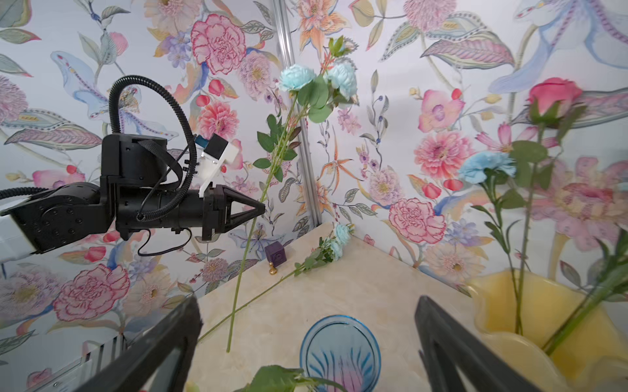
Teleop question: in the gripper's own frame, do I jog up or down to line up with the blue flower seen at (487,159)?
down
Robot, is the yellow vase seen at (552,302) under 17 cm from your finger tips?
nope
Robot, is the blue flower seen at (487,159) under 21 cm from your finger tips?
nope
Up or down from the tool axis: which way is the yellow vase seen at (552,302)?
down
